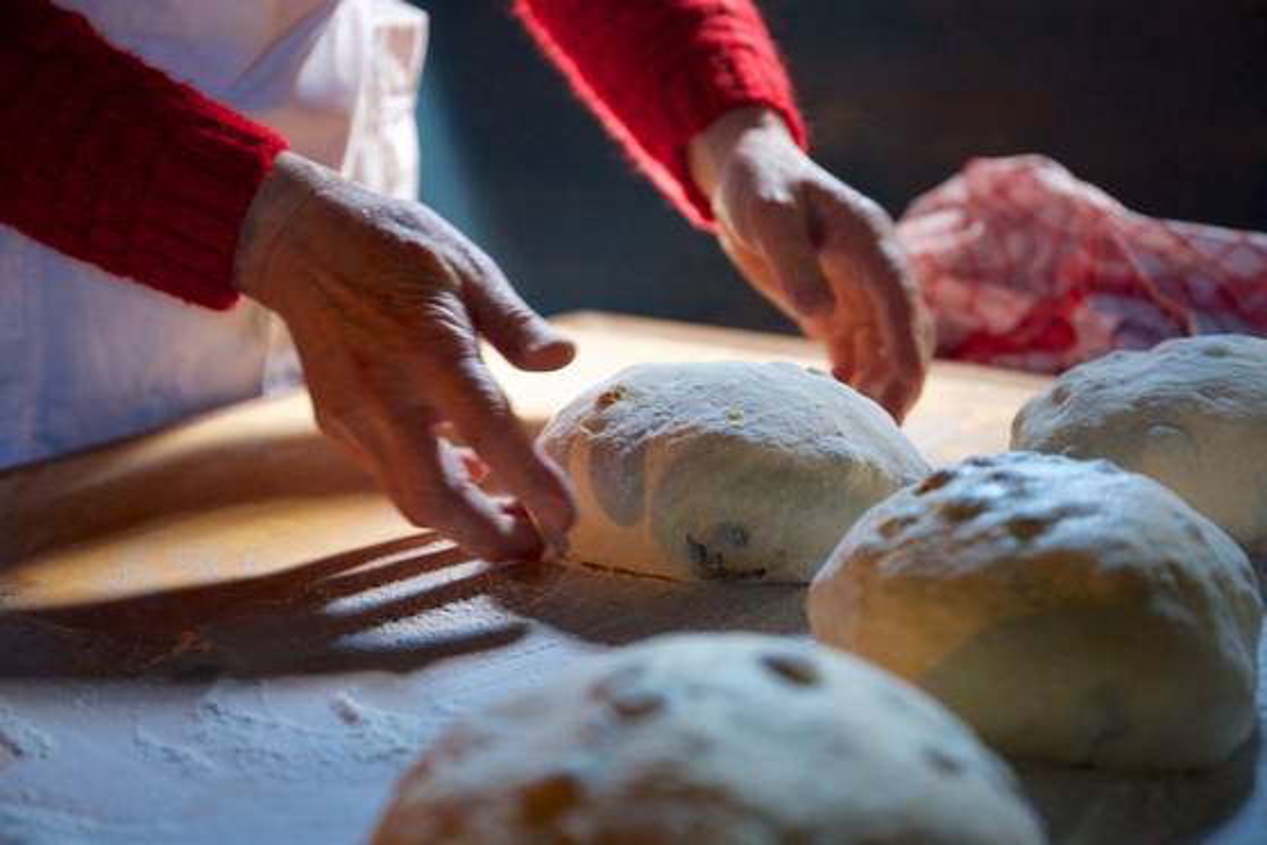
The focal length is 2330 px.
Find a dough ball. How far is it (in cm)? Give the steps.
Position in the image: (1055, 612)
Opposite edges: (837, 549), (1254, 671)
Size in the image = sqrt((1254 - 837)^2 + (671 - 549)^2) = 434 px
Real size: about 16.0 cm
Distance = focal length * real size / size in the image = 2330 * 16.0 / 434 = 85.9 cm
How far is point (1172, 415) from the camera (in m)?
1.040
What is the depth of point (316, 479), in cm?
119.7
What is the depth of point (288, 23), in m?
1.251
